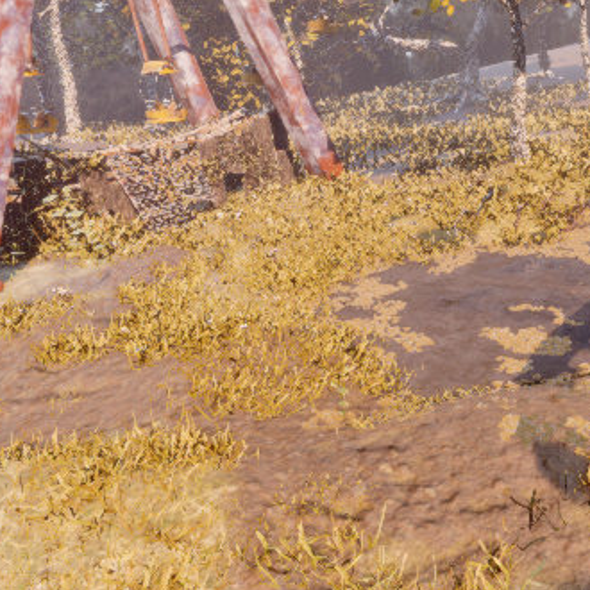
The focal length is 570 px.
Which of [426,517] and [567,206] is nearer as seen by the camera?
[426,517]

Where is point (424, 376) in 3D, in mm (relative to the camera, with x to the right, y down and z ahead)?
(2314, 1353, 10137)

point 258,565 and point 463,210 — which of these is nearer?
point 258,565

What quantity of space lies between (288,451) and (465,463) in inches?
91.0

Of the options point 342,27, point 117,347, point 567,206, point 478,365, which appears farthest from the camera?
point 342,27

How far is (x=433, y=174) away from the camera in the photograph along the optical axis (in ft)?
82.0

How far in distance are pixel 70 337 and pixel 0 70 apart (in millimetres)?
10078

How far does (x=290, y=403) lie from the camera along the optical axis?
9.68m

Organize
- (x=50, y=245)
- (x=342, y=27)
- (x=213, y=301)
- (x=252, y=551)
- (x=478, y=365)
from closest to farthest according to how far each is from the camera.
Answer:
1. (x=252, y=551)
2. (x=478, y=365)
3. (x=213, y=301)
4. (x=50, y=245)
5. (x=342, y=27)

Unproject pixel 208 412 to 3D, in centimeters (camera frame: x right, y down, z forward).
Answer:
(-126, 171, 960)

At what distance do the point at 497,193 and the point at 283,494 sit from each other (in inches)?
590

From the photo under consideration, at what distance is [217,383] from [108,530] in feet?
9.87

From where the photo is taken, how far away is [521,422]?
7.53 metres

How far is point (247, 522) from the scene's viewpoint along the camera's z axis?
6.81 meters

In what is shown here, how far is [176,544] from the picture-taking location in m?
6.60

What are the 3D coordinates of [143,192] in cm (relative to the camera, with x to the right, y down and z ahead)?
(-589, -428, 2353)

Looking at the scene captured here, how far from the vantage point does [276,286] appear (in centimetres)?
1530

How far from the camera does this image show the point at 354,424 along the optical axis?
838cm

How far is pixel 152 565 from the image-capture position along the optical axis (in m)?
6.41

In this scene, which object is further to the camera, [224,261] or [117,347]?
[224,261]

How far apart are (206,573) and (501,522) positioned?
2989 millimetres

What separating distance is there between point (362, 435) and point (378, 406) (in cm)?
130

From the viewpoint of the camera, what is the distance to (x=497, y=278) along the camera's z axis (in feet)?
45.7
